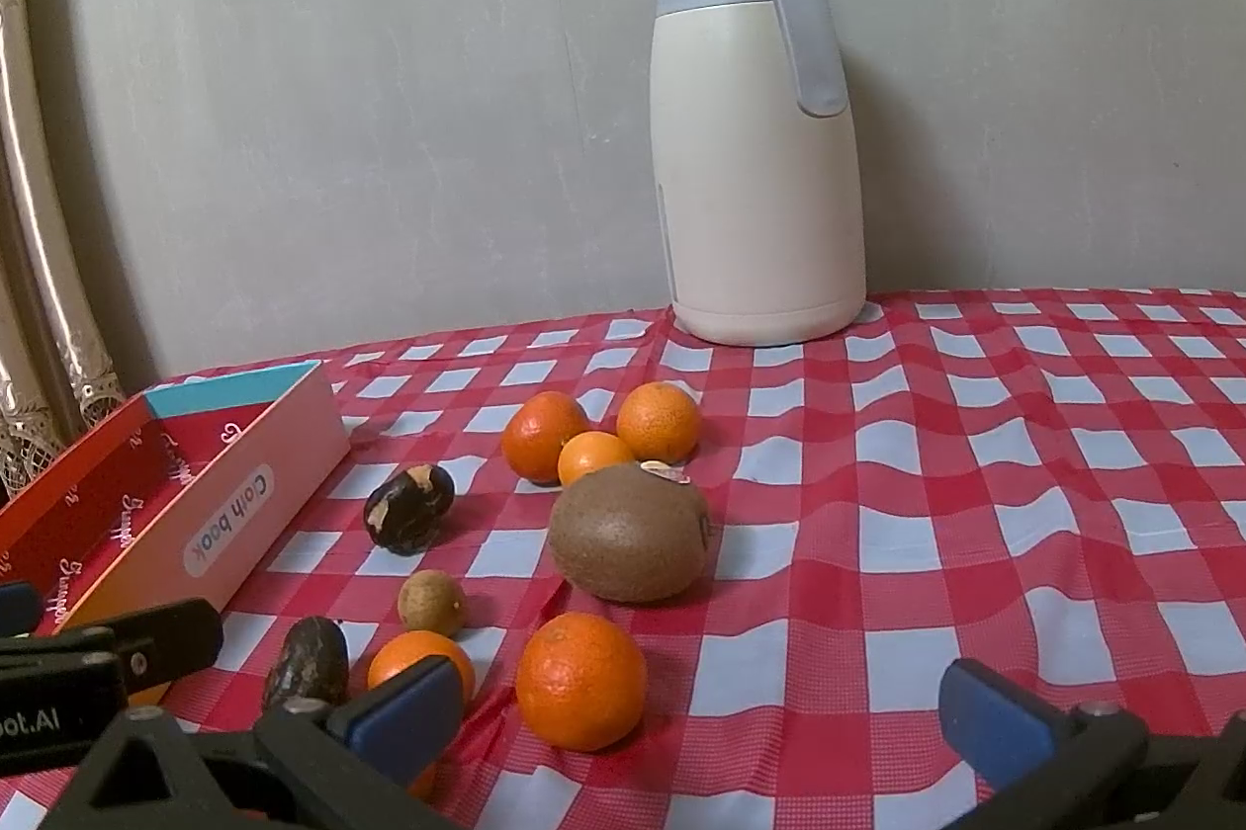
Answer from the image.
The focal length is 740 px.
Prompt: Along a one-metre shelf, which could you line up more of, end to end: the brown kiwi or the white thermos jug?
Response: the brown kiwi

Prompt: Which would need the smaller protective sleeve, the brown kiwi or the white thermos jug?
Response: the brown kiwi

Prompt: If you rotated this photo by 180 degrees, would the brown kiwi be the higher of the two, compared with the white thermos jug?
Response: yes

Prompt: In the OpenGL convention, where the camera looks down the negative z axis, which object has the more negative z value, the white thermos jug or the brown kiwi?
Response: the white thermos jug

Prompt: With y measured upward from the image's bottom edge, which of the white thermos jug or the brown kiwi comes first when sorting by y ascending?
Response: the brown kiwi

